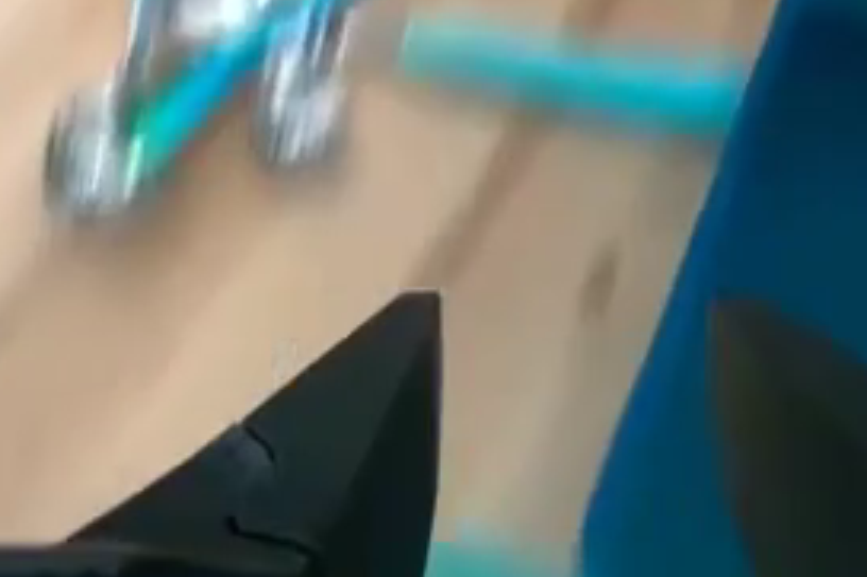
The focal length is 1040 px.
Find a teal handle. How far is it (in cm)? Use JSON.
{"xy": [661, 94], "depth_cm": 33.1}
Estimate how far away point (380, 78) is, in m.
0.337
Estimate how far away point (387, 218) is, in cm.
30.9
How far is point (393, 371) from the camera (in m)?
0.084
